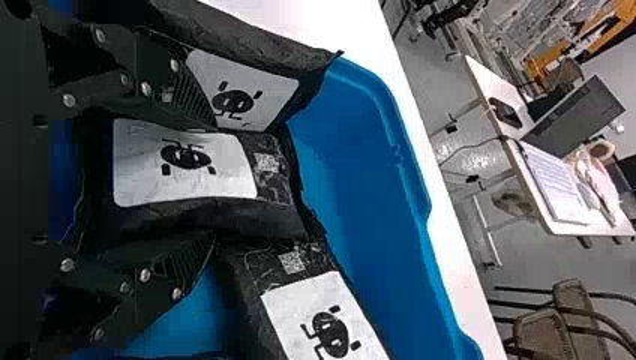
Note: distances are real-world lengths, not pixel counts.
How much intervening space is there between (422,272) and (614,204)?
1.588 metres

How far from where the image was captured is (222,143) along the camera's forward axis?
18.2cm

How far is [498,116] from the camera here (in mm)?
926

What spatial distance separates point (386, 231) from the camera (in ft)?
0.808

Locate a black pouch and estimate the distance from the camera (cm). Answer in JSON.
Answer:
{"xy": [183, 215], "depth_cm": 15.2}

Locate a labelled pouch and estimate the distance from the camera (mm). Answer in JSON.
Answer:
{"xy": [330, 327], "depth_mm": 171}

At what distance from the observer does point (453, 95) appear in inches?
113.66

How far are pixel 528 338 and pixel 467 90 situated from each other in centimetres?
266.5

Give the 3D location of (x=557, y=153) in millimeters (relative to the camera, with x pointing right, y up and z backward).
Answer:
(779, 83, -1075)

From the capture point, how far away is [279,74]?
187 millimetres

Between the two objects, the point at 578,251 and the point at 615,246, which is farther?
the point at 615,246

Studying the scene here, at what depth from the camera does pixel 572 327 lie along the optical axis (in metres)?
1.220

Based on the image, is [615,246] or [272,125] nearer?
[272,125]

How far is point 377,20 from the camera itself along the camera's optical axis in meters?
0.519

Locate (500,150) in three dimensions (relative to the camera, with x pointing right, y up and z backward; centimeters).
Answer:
(163.9, 25.8, -299.9)

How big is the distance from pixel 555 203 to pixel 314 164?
2.820 feet

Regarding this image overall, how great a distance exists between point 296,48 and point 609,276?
4706mm

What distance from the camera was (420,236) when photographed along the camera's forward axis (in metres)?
0.228

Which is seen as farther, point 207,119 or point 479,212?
point 479,212
